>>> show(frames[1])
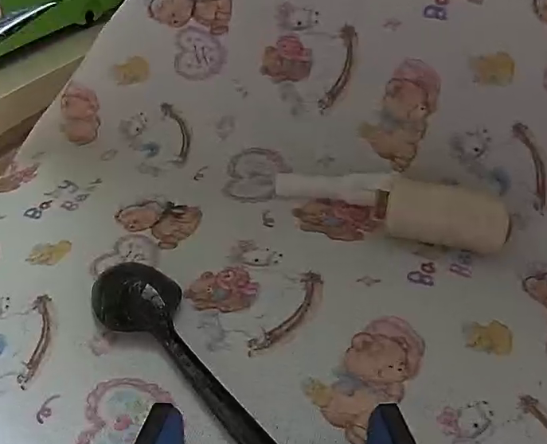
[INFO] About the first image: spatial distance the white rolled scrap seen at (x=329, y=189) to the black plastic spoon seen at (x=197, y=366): 0.103 metres
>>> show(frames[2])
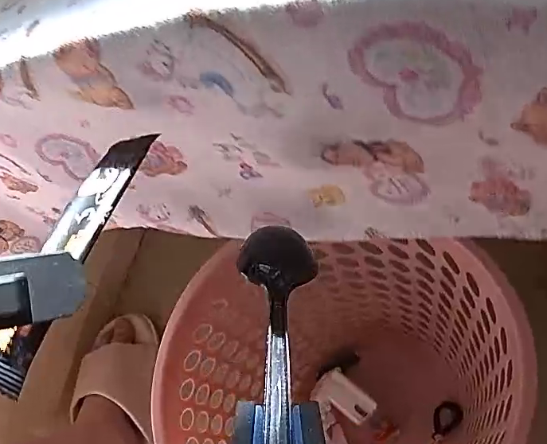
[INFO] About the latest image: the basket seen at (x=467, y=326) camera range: 0.344 metres
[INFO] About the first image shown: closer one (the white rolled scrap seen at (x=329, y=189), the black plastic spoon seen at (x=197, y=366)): the black plastic spoon
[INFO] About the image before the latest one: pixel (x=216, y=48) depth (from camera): 0.221 metres
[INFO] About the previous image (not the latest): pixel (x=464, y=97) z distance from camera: 0.196 metres
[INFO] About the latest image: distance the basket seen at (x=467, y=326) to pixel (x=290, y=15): 0.296 metres
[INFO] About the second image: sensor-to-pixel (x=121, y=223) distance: 0.267 metres
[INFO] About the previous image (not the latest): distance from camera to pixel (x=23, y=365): 0.140 metres
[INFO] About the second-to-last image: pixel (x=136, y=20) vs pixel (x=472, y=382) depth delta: 0.072 metres
